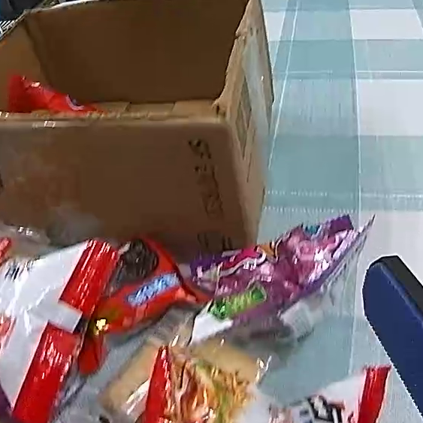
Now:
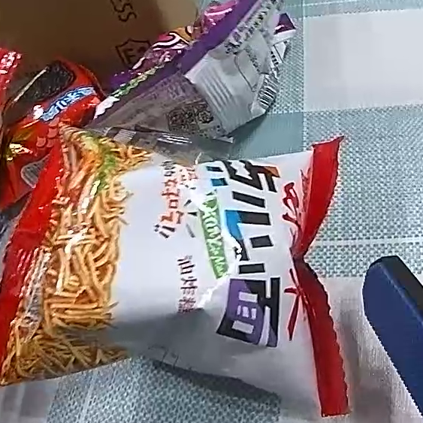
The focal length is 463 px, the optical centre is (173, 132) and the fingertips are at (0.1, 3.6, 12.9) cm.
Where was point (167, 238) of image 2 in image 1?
out of view
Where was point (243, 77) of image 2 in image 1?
[321, 309]
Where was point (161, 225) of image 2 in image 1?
out of view
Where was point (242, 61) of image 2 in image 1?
[324, 300]
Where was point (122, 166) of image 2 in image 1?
[233, 403]
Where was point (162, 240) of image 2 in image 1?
out of view
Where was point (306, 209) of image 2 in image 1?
out of view
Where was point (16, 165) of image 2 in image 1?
[101, 338]
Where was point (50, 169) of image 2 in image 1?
[155, 374]
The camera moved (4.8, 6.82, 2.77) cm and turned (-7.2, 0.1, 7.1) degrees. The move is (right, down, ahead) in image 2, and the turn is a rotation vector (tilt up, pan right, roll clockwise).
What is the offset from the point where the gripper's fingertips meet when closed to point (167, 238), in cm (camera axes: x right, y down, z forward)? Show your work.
In image 1: out of view, so can't triangulate
Depth ≈ 11.3 cm
Right of the camera = (x − centre x) × depth ÷ focal length = (167 − 173) × 11.3 ÷ 463 = -0.1 cm
Down from the camera = (y − centre y) × depth ÷ focal length = (238 − 132) × 11.3 ÷ 463 = 2.6 cm
Offset = (right, down, depth) − fingertips = (-0.1, 2.6, 11.3) − (0.1, 3.6, 12.9) = (-0.2, -1.0, -1.6) cm
Is that point where the fingertips would close? maybe
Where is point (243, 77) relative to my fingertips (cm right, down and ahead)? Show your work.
In image 1: (321, 309)
Lens distortion: too large to triangulate
Depth ≈ 17.1 cm
Right of the camera = (x − centre x) × depth ÷ focal length = (243 − 173) × 17.1 ÷ 463 = 2.6 cm
Down from the camera = (y − centre y) × depth ÷ focal length = (77 − 132) × 17.1 ÷ 463 = -2.0 cm
Offset = (right, down, depth) − fingertips = (2.6, -2.0, 17.1) − (0.1, 3.6, 12.9) = (2.5, -5.6, 4.2) cm
Is that point where the fingertips would close? no
